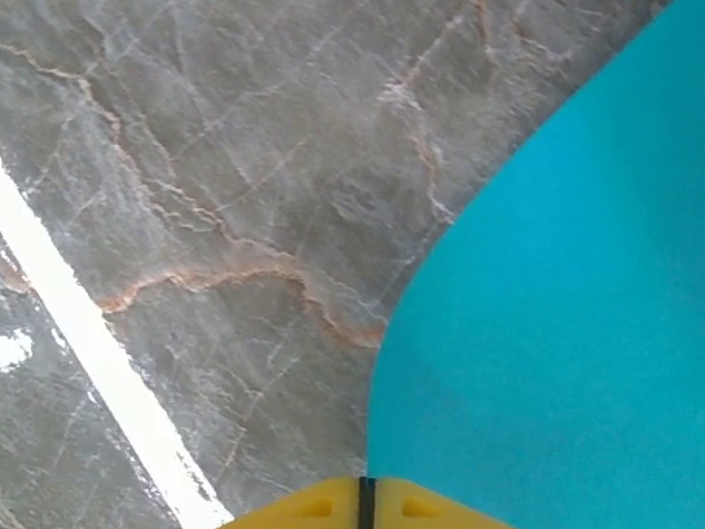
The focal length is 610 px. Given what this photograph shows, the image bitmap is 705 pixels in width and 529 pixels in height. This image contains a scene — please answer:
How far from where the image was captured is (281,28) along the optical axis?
0.394 ft

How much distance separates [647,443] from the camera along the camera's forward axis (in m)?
0.125

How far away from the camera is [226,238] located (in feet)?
0.403

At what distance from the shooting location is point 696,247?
120 millimetres

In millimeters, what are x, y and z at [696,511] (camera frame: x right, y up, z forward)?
(75, -54, 127)

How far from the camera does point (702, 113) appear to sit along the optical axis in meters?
0.118

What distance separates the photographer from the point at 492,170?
123 mm

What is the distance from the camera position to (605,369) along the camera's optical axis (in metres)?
0.123

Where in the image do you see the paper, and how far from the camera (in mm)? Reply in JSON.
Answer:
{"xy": [613, 318], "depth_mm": 122}

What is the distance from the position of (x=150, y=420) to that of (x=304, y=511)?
0.195ft

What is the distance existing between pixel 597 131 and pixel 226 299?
82 millimetres

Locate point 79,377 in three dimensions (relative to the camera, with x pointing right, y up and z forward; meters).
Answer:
(-0.056, -0.023, 0.125)

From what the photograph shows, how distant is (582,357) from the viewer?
4.85 inches

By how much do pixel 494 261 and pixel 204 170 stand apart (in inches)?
2.41
